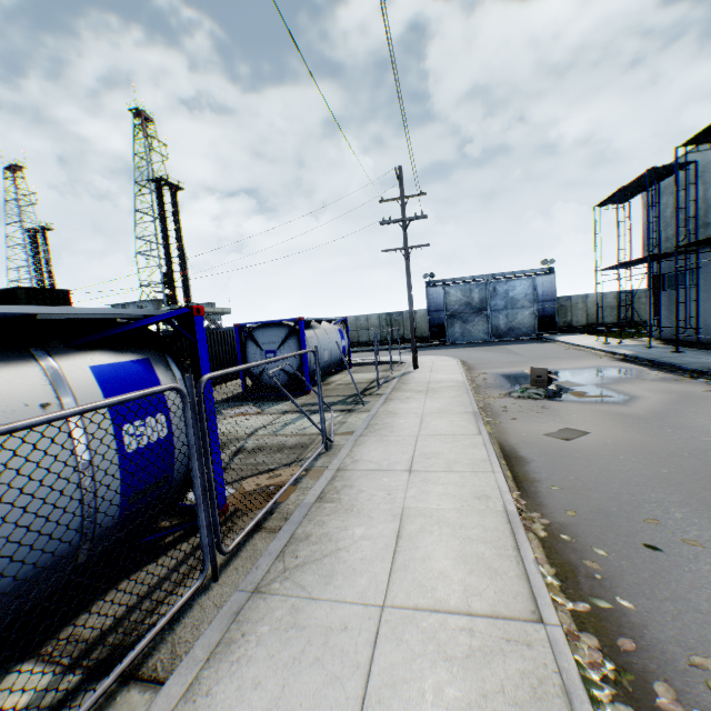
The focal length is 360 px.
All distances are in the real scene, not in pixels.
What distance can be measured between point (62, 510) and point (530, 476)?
6215mm

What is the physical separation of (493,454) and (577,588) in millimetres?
3004

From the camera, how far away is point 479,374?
627 inches

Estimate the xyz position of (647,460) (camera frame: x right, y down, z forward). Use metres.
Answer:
(5.04, 1.82, 6.15)

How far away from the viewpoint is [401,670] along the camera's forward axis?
8.68 feet

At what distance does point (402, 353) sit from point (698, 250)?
1825 centimetres

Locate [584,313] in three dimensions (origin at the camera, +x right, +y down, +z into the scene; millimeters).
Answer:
(20872, -3790, 32344)

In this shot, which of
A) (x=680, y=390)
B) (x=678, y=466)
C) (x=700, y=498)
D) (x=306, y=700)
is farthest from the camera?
(x=680, y=390)

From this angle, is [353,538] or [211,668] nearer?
[211,668]

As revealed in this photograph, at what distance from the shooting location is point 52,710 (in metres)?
2.58

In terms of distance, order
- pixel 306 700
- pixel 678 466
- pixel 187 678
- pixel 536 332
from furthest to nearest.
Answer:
pixel 536 332 → pixel 678 466 → pixel 187 678 → pixel 306 700

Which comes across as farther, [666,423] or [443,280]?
[443,280]

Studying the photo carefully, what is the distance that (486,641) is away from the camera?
9.25ft

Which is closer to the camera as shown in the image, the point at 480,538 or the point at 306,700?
the point at 306,700

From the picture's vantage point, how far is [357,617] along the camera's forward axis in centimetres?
316

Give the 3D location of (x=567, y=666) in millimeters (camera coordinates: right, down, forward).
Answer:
(1531, 2247, 2572)

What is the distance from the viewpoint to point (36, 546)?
2.90 m

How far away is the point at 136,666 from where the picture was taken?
2.87m

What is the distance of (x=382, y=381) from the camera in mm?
14320

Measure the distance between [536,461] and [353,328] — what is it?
31442mm

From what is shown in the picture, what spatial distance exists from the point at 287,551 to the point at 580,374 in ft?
45.6

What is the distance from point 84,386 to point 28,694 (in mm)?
2410

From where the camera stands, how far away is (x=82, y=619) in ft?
11.2
